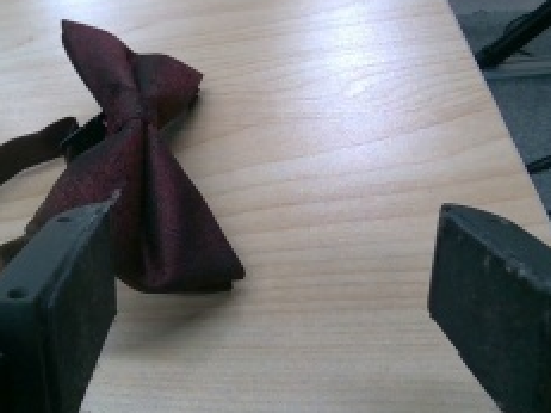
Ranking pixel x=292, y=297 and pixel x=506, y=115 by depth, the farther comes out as pixel x=506, y=115.
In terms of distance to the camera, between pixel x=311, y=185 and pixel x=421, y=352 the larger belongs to pixel x=311, y=185.
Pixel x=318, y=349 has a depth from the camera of 13.6 cm.
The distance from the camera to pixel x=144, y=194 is 13.7 cm.
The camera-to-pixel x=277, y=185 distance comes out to 17.9 cm.
